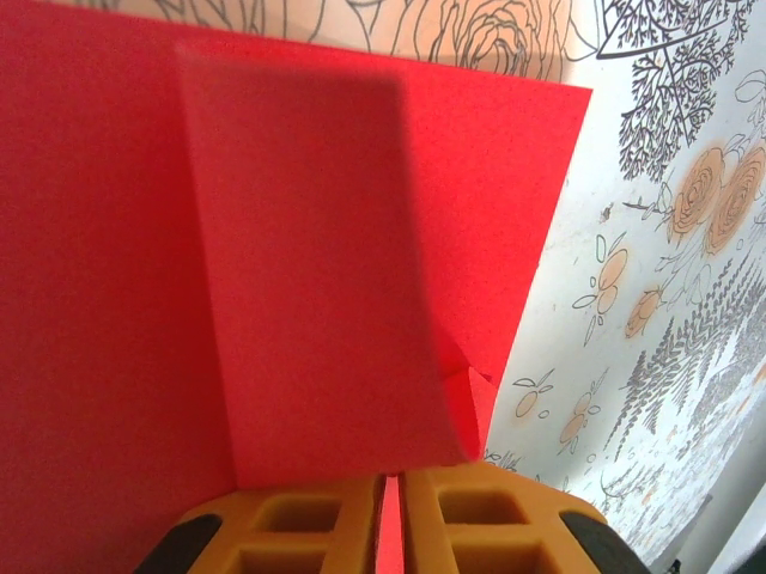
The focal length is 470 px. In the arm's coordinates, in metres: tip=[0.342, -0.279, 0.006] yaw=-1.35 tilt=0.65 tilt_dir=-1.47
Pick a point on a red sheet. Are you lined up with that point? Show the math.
Red sheet: pixel (336, 191)
Spot straight below the gripper: (377, 452)
Gap right in the picture ~ -0.009 m
Gap up in the picture ~ 0.057 m
Picture right, in the arm's axes = (cos(yaw), sin(yaw)) = (cos(-1.35), sin(-1.35)) = (0.219, -0.976)
Picture up, in the arm's axes = (-sin(yaw), cos(yaw)) = (0.976, 0.219)
Move = gap right * picture right + gap up * picture up = -0.009 * (0.219, -0.976) + 0.057 * (0.976, 0.219) = (0.054, 0.021) m
New position = tip + move = (0.342, -0.279) + (0.054, 0.021) = (0.396, -0.258) m
Distance to move = sqrt(0.054**2 + 0.021**2) = 0.058 m
Lined up (within 0.02 m)? 0.058 >= 0.02, so no
